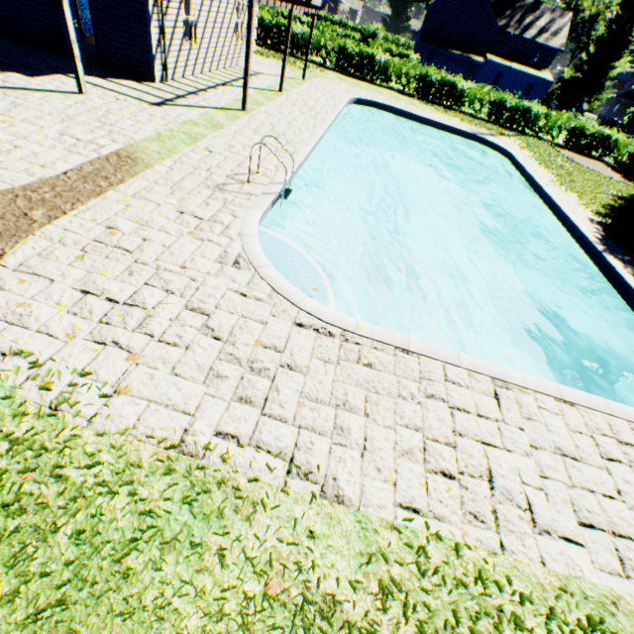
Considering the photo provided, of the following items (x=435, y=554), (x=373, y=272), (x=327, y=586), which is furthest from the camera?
(x=373, y=272)

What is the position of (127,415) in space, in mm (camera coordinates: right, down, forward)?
(-1926, 1001, 3219)

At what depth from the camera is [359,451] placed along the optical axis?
3.54 meters

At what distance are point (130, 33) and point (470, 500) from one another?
1538 centimetres

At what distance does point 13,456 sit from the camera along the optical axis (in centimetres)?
274

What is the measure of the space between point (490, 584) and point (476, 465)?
1138 mm

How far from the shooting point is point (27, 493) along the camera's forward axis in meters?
2.57

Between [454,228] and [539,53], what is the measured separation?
62556 millimetres

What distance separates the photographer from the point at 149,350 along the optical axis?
12.5ft

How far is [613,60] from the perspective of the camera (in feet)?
129

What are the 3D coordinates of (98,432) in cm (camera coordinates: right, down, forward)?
(-210, 111, 305)

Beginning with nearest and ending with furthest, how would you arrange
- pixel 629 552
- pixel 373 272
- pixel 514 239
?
pixel 629 552 → pixel 373 272 → pixel 514 239

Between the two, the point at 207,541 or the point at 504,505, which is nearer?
the point at 207,541

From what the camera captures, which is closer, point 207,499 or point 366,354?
point 207,499

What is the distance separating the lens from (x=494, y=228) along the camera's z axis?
16750 mm

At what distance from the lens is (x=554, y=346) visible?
9.62m

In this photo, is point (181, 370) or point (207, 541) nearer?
point (207, 541)

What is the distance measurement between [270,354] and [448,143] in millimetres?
21590

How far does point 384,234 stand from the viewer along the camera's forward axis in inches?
496

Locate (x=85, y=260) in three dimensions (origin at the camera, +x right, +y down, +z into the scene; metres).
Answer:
(-3.33, -0.82, 4.57)

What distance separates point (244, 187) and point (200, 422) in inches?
225

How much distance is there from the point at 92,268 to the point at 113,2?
11179 millimetres

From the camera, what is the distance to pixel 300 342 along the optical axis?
4453 millimetres
